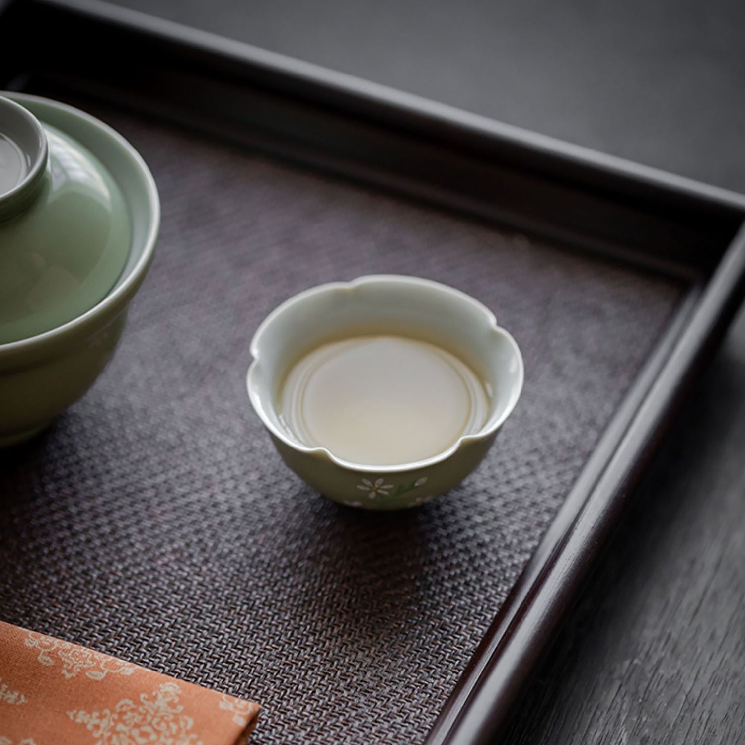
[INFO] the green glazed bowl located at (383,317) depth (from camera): 39.5 centimeters
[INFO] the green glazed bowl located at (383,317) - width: 7.0 centimeters
